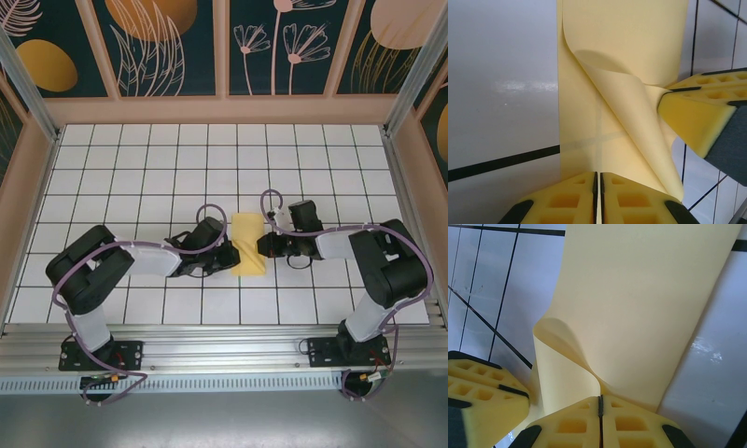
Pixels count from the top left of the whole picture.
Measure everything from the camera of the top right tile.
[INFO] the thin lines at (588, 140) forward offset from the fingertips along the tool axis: 0.9 centimetres
